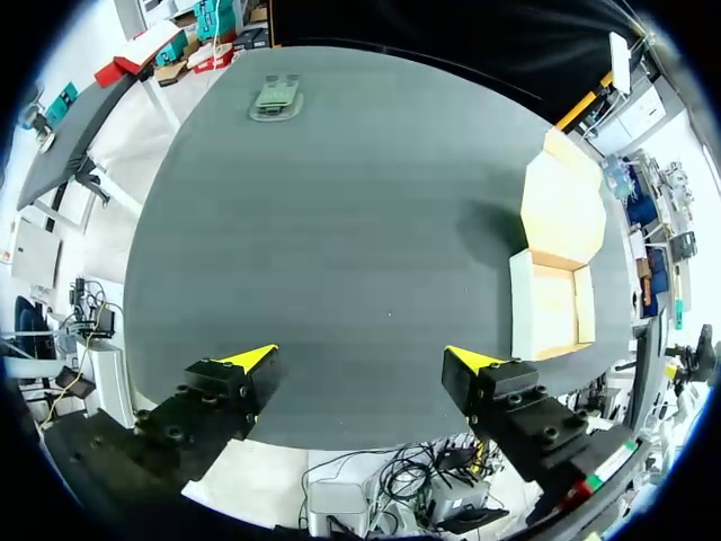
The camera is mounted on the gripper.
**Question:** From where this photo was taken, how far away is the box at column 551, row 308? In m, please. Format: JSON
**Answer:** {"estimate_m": 0.287}

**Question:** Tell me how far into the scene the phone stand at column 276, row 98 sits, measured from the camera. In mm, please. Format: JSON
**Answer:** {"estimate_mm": 277}

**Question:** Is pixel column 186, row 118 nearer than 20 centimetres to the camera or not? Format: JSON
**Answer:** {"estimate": false}

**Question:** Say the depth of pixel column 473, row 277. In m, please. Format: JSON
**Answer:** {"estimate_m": 0.276}

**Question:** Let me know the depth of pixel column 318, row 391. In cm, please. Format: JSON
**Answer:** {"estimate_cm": 21.9}

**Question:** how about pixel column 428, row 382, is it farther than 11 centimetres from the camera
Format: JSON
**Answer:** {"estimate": true}

